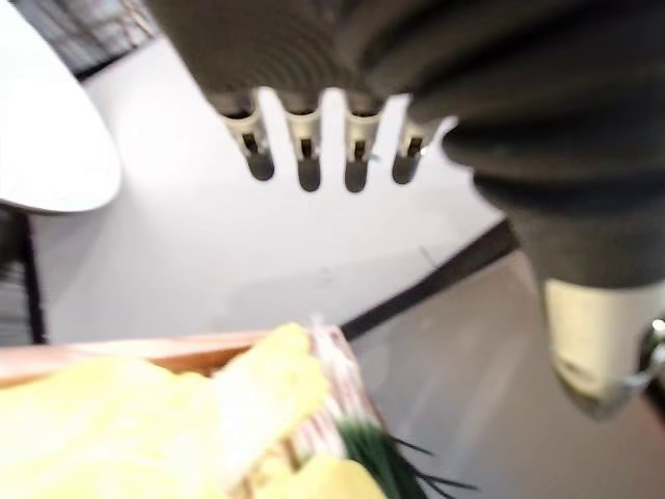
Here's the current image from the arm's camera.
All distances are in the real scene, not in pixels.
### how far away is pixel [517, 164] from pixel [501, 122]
~10 mm

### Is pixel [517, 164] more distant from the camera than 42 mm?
yes

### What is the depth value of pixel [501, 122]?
~72 mm

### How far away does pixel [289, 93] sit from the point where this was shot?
~84 mm

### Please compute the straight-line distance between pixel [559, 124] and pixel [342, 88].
~51 mm

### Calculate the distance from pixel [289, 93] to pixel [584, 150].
~71 mm

